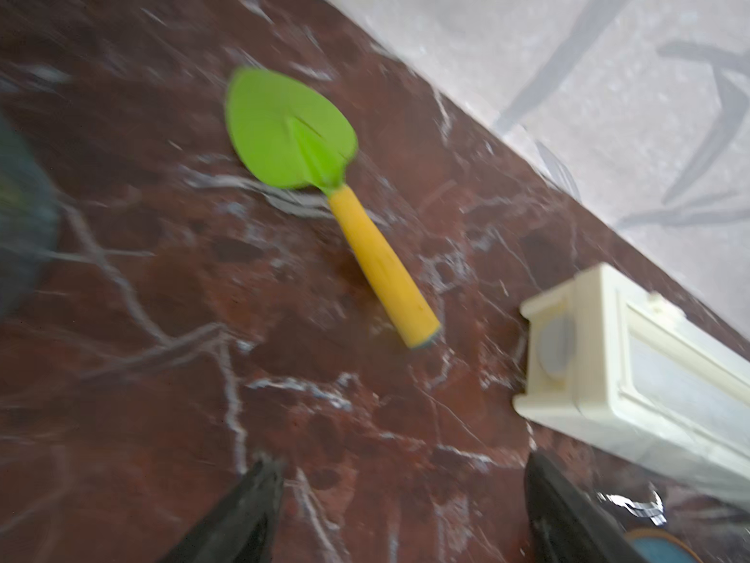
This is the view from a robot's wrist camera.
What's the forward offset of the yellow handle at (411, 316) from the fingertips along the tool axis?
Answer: ~0.104 meters
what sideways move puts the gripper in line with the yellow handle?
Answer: right by 0.006 meters
